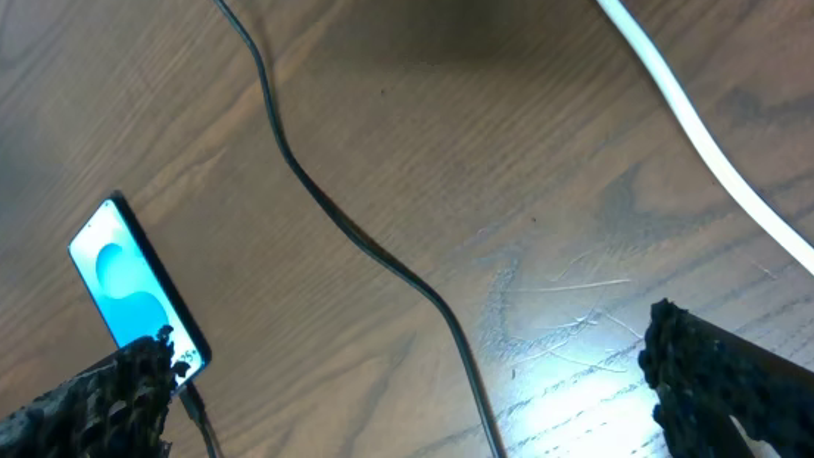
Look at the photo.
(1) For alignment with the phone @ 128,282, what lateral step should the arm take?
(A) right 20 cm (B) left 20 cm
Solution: (B) left 20 cm
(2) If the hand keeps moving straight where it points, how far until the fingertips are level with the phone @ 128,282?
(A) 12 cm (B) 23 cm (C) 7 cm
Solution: (B) 23 cm
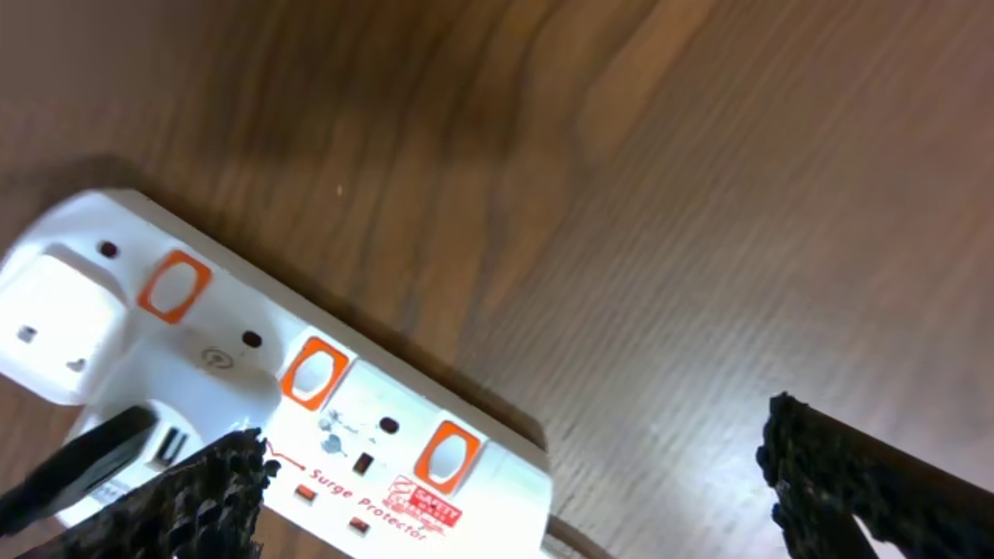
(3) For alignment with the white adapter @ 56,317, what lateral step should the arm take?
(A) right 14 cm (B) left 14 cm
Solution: (B) left 14 cm
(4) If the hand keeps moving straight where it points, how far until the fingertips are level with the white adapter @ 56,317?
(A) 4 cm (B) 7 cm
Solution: (B) 7 cm
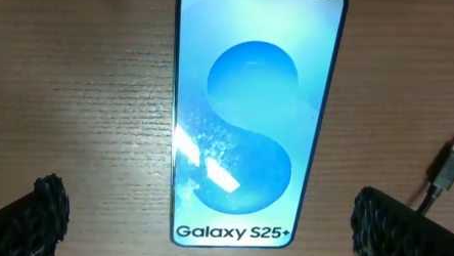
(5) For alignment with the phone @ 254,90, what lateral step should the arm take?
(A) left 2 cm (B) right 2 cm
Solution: (B) right 2 cm
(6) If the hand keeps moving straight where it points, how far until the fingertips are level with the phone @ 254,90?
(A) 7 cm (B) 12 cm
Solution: (A) 7 cm
